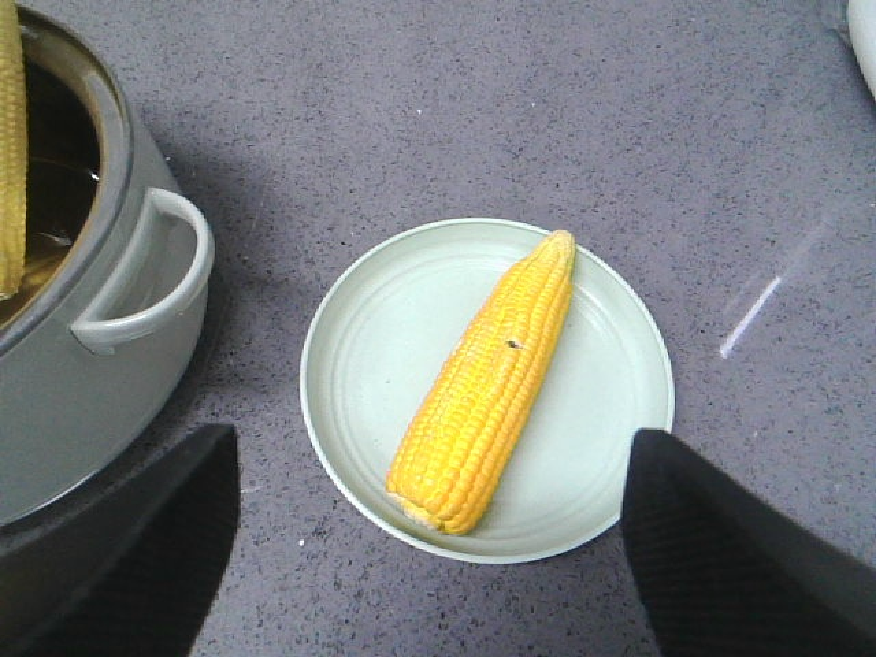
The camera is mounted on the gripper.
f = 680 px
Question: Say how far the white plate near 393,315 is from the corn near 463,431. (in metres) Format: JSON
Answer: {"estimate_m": 0.100}

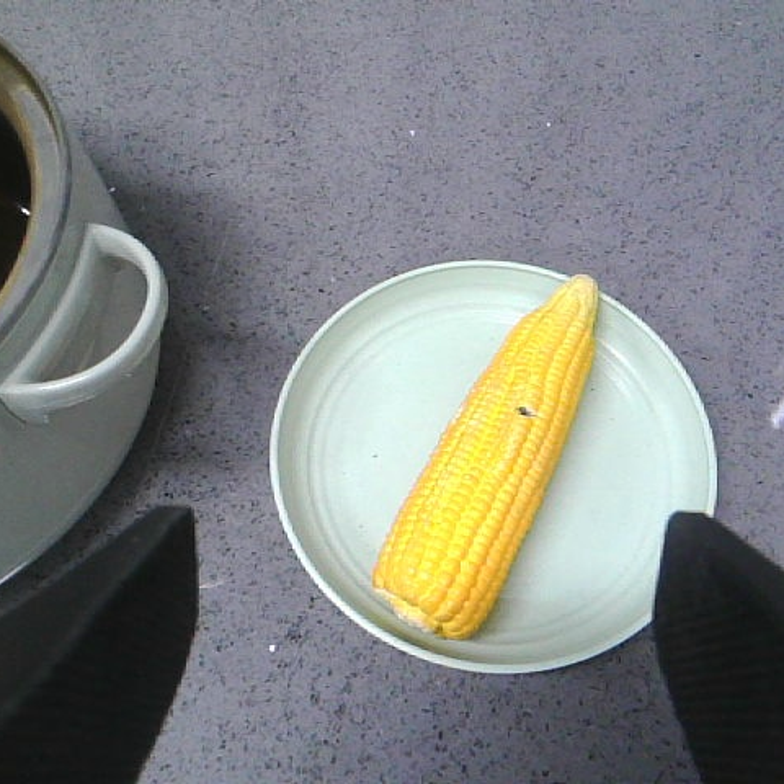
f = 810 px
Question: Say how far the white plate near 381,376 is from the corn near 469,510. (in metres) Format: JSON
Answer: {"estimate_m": 0.099}

